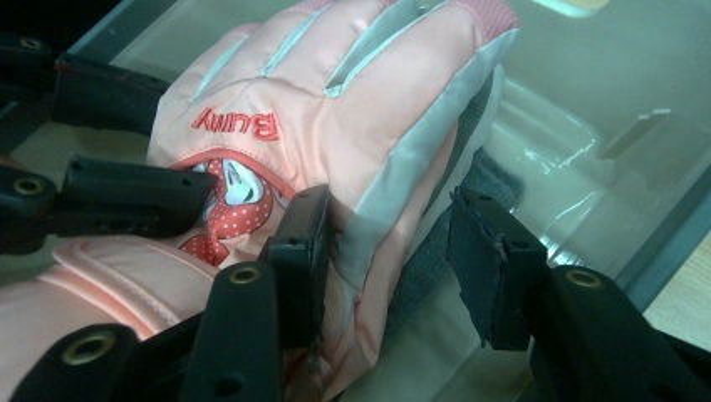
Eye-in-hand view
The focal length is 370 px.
| distance camera to the glove located at (336, 108) | 0.09 metres. |
| more distant: the spot at pixel (297, 62) or the spot at pixel (25, 156) | The spot at pixel (25, 156). |
| farther from camera (the spot at pixel (228, 175) vs the spot at pixel (124, 76)) | The spot at pixel (124, 76). |
| viewer distance to the spot at pixel (42, 231) | 0.08 metres. |
| measured depth of the spot at pixel (497, 185) | 0.16 metres. |
